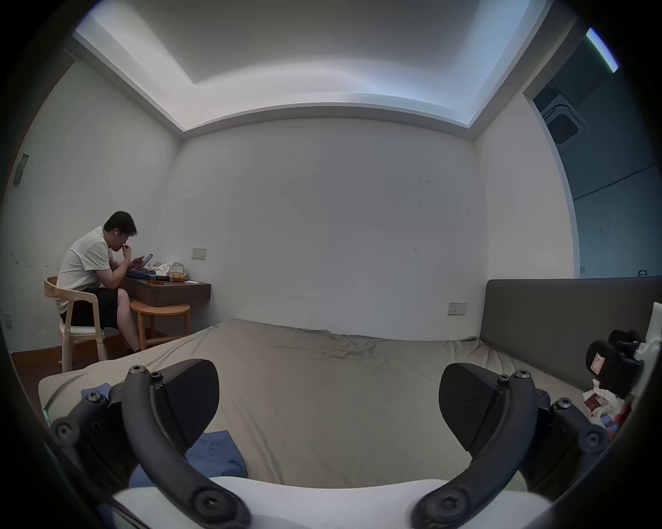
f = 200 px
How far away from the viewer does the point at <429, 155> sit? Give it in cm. 139
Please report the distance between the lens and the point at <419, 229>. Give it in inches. 54
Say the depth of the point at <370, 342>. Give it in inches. 49
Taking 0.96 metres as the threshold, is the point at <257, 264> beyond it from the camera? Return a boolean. true
